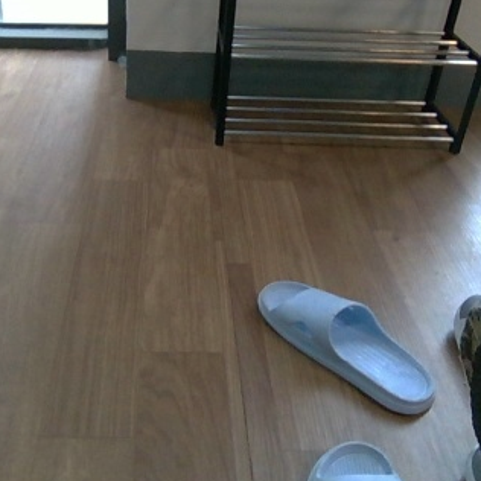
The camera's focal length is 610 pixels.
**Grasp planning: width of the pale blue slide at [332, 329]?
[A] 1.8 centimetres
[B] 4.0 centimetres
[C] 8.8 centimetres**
C

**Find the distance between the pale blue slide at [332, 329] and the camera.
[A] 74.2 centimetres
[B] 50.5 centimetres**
A

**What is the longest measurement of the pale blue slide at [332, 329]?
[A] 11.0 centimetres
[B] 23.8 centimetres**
B

